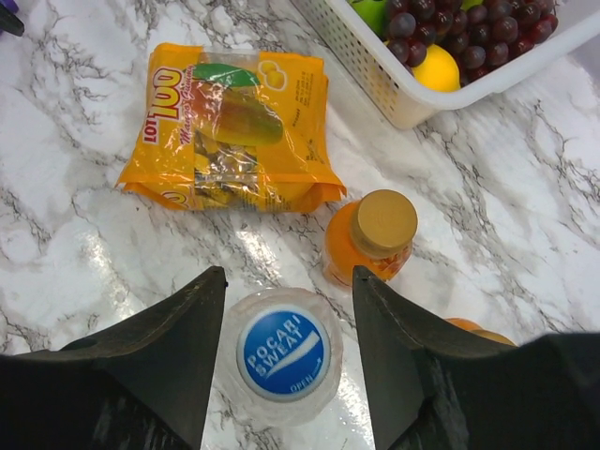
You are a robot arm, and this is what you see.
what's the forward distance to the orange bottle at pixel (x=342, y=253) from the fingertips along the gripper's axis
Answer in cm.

The along-axis distance from the fingertips to the orange bottle at pixel (x=342, y=253) works out to 7.0cm.

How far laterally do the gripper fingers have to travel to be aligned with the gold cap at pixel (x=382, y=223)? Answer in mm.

The side offset from the fingertips to the gold cap at pixel (x=382, y=223) works out to 55mm to the right.

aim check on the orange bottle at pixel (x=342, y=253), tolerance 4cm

no

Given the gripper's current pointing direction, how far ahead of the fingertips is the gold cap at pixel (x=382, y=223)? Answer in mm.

Projected onto the approach axis, the distance from the fingertips to the gold cap at pixel (x=382, y=223) comes to 65mm.

